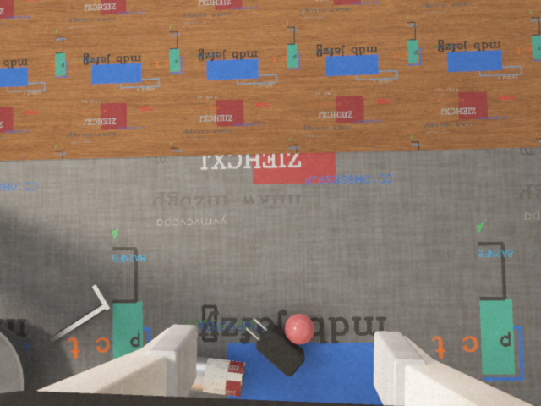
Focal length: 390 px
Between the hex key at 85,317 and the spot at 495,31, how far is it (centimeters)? about 118.4 centimeters
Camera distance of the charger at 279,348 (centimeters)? about 39.4 centimeters
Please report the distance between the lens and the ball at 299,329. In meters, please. about 0.392 meters
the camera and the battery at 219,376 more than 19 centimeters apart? yes
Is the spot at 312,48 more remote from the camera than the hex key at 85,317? yes
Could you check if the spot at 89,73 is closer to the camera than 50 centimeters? no
